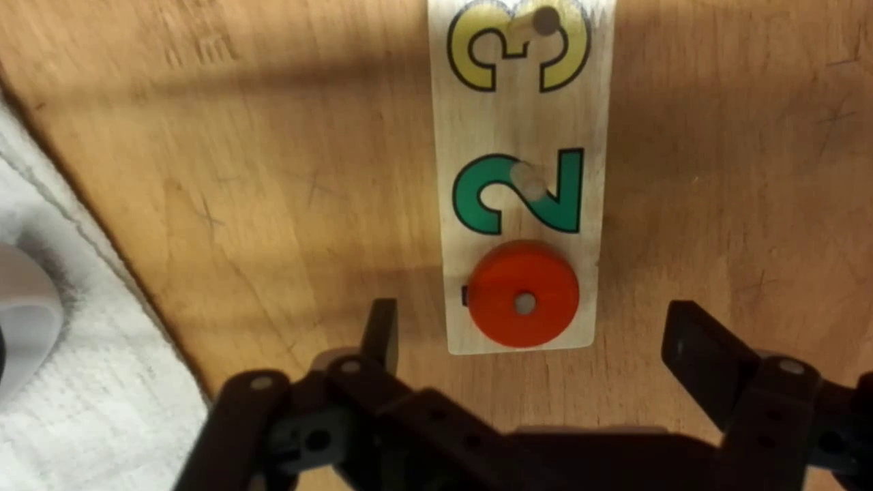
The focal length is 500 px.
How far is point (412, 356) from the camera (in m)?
0.195
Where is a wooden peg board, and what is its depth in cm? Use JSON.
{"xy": [520, 79], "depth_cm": 15.8}
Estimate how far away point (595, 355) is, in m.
0.197
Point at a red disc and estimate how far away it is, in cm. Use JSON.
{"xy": [522, 271], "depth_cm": 16.3}
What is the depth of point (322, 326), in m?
0.190
